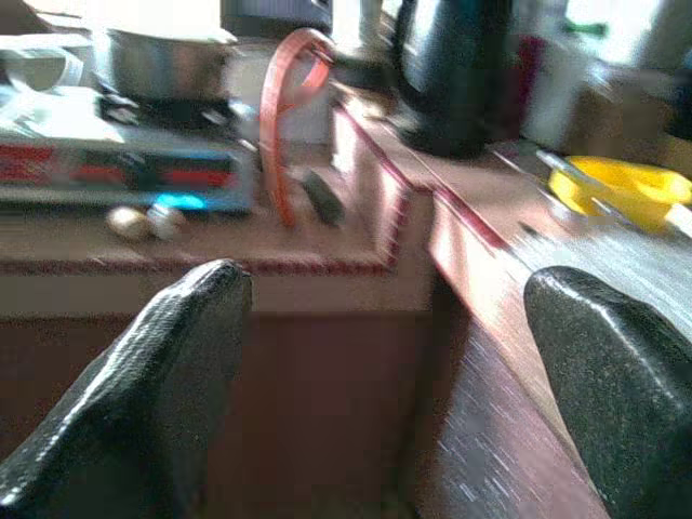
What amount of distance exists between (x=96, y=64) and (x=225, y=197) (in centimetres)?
30.9

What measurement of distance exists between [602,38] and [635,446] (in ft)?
2.584

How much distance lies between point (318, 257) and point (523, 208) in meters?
0.241

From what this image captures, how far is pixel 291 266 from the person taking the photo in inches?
20.34

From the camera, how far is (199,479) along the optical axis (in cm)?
7.5

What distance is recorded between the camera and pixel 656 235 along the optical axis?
1.250 ft

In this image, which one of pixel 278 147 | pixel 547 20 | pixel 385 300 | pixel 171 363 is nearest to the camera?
pixel 171 363

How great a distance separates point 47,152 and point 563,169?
576 mm

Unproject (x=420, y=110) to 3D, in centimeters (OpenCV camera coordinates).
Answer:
(10.1, -19.1, 59.9)

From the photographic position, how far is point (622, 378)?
69 millimetres

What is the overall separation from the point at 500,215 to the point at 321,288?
0.726 feet

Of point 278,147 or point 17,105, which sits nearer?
point 278,147

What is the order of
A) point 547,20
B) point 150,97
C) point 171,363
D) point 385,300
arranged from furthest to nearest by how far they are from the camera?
point 547,20 → point 150,97 → point 385,300 → point 171,363

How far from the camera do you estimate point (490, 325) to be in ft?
1.248

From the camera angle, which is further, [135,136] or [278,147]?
[135,136]

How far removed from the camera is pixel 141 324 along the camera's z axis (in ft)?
0.225

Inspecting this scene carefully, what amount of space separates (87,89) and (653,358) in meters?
0.885

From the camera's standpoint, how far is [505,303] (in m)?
0.358

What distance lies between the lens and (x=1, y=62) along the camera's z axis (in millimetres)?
658

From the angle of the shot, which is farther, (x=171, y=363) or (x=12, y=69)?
(x=12, y=69)

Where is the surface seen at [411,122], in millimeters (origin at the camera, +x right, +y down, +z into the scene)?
(91, -179, 611)

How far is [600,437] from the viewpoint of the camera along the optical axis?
0.074 meters

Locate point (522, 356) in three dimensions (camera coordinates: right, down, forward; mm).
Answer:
(136, 82, 334)
